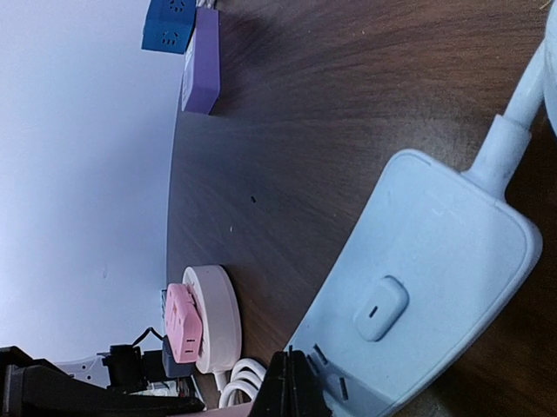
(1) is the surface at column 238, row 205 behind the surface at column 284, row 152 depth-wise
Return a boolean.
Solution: True
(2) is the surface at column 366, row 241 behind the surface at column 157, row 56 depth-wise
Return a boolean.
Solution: False
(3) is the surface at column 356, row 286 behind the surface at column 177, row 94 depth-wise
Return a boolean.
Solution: False
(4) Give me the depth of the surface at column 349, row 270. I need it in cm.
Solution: Approx. 8.0 cm.
